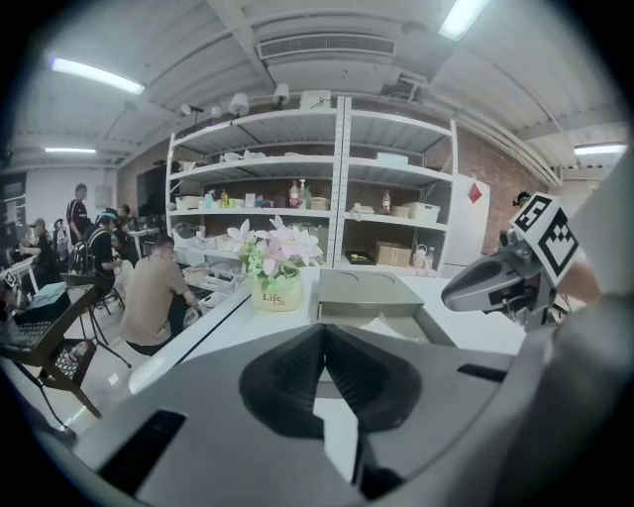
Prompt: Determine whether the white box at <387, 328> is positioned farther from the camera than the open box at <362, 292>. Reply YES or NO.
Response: NO

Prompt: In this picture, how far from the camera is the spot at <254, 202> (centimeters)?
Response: The spot at <254, 202> sits 127.2 centimeters from the camera.

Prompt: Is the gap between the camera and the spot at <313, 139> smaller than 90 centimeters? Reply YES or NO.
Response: NO

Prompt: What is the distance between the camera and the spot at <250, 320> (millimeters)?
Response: Seen from the camera, the spot at <250, 320> lies at a depth of 277 millimeters.

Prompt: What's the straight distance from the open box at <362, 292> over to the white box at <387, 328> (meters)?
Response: The segment joining the open box at <362, 292> and the white box at <387, 328> has a length of 0.094 meters.

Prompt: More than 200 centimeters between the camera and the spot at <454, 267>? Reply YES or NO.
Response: NO

